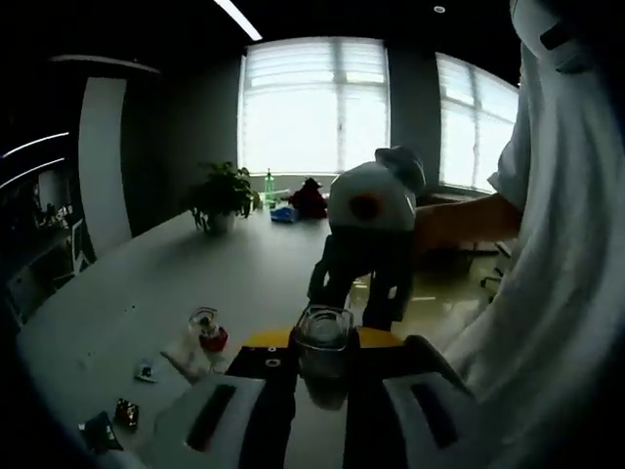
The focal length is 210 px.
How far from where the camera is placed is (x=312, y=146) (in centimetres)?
218.4

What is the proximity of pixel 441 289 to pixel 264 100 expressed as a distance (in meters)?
2.851

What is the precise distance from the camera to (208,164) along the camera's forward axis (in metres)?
0.904

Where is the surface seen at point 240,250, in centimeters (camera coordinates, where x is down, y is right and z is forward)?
(6.4, -29.8, 77.4)

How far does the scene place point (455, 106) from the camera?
1746mm

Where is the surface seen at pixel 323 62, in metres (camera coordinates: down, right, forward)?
(-1.998, 0.085, 1.785)

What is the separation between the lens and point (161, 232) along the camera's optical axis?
3.133 feet

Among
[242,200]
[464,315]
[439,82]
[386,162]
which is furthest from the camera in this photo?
[439,82]

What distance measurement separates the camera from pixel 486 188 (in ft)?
6.731

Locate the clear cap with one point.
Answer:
[323, 337]

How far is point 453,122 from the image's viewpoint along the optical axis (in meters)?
1.830

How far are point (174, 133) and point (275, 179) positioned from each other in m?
1.706

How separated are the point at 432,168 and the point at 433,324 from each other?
1.695 metres

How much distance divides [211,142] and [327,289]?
2.694 metres

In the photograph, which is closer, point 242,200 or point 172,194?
point 242,200

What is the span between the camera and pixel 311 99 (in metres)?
1.986

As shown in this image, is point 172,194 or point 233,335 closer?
point 233,335

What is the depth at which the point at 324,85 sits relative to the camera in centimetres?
190.7
